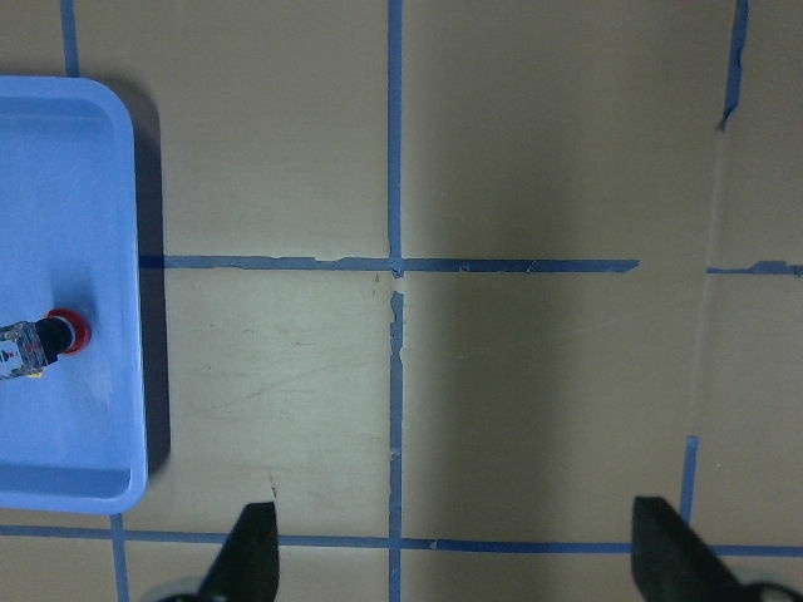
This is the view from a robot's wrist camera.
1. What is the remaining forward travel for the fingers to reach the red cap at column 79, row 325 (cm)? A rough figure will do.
Something like 30 cm.
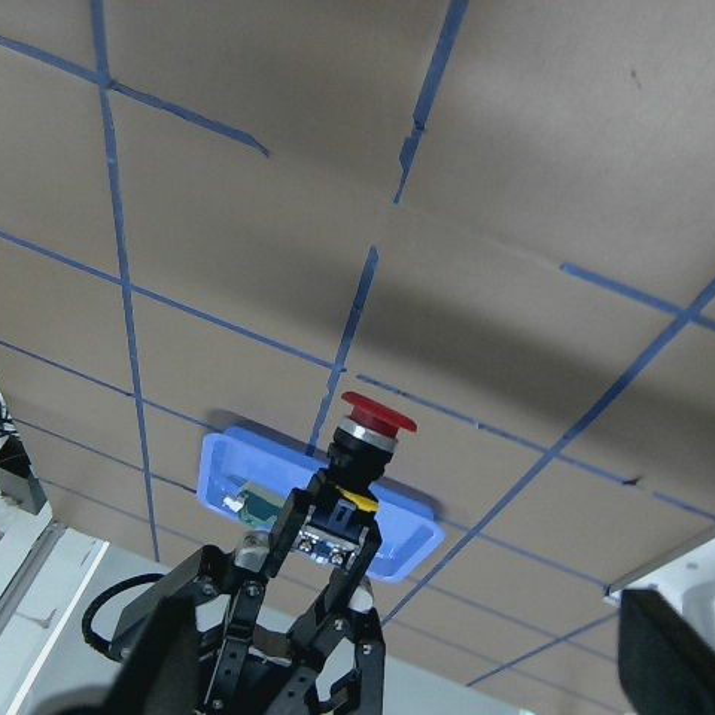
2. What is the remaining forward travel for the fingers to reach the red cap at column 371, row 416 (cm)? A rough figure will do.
Something like 19 cm.
